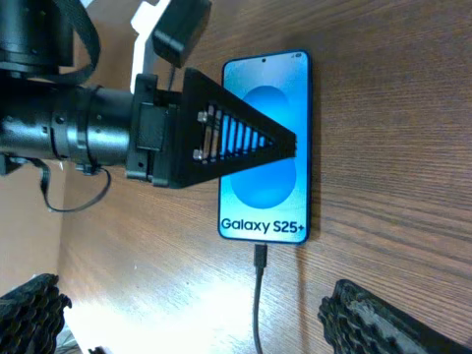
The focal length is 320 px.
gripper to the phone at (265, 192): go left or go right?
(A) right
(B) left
A
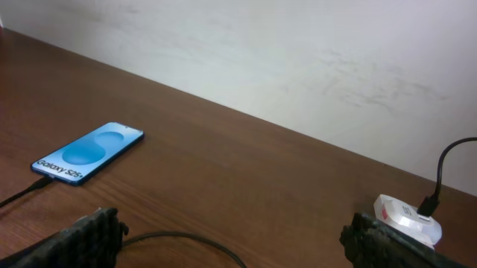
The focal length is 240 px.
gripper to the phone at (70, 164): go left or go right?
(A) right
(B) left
B
